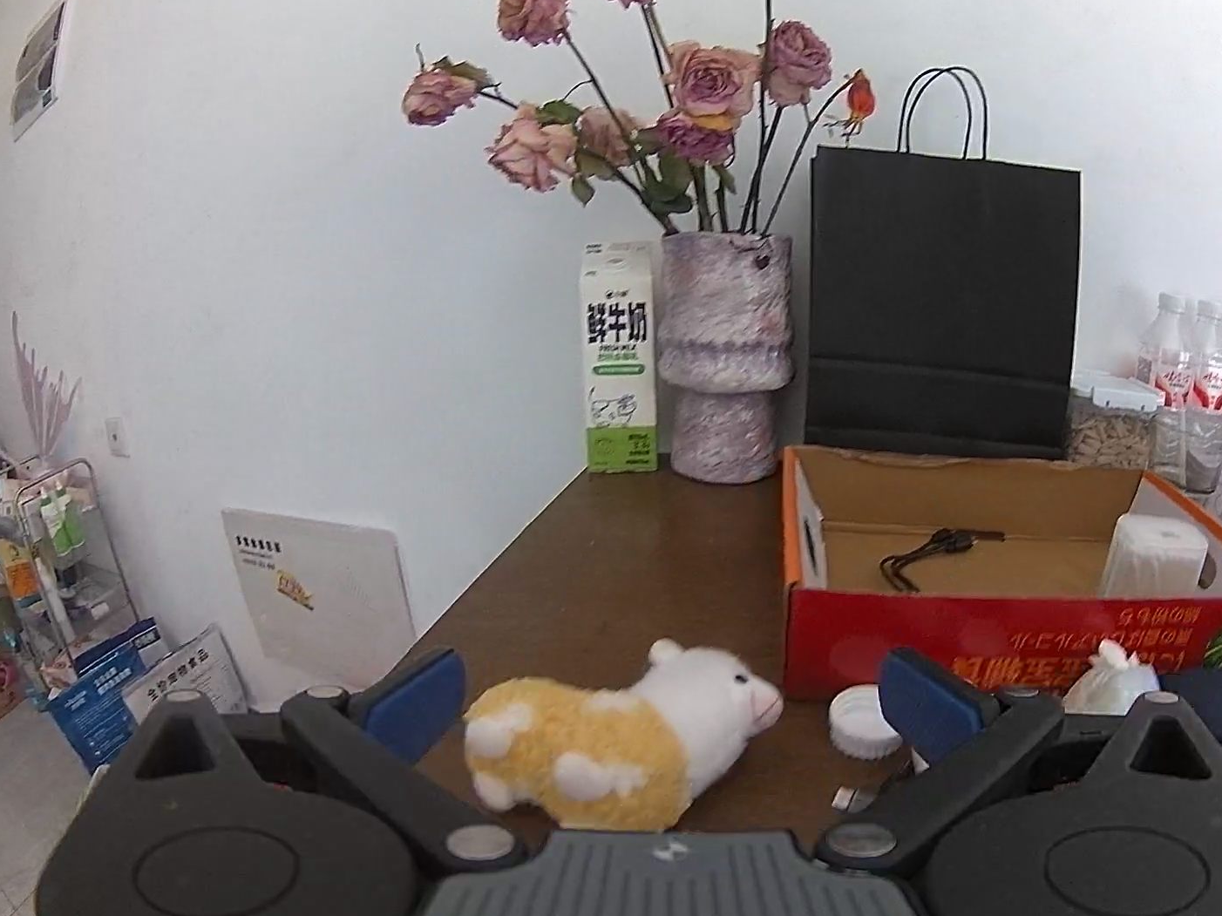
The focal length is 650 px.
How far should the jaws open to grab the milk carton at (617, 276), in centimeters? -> Looks like 6.9 cm.
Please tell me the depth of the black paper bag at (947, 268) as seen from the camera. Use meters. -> Close to 0.527 m.
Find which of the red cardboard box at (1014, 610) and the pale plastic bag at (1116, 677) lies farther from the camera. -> Farther: the red cardboard box
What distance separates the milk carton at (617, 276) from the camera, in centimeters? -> 60.9 cm or so.
